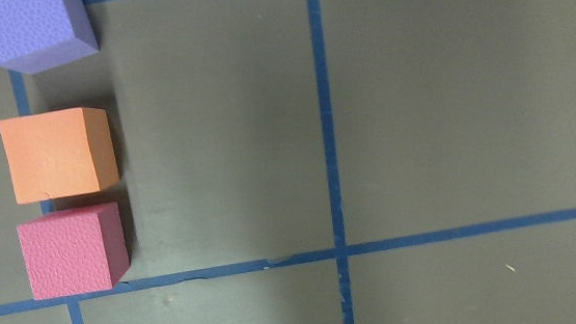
What gripper opening do I need for the orange block seen at [60, 155], in cm?
Answer:
7.6 cm
Depth reading at the purple block seen at [34, 28], in cm?
Answer:
32.0 cm
The pinkish-red block seen at [74, 248] — depth, in cm?
Answer:
35.7 cm
